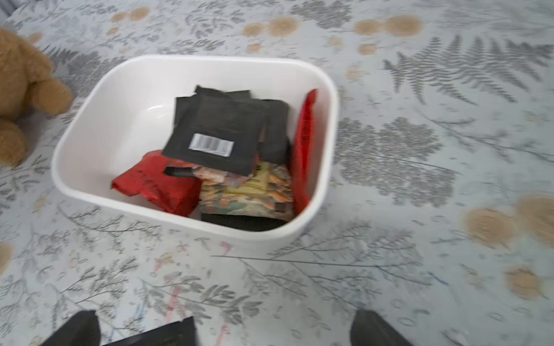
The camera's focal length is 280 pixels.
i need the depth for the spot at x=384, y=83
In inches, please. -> I'd estimate 13.0in.
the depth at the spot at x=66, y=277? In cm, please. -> The spot at x=66, y=277 sits about 23.9cm away.
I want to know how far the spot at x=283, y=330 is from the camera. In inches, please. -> It's 8.6in away.
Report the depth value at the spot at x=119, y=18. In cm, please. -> Looks like 45.0cm.
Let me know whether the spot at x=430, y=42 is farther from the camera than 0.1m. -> Yes.
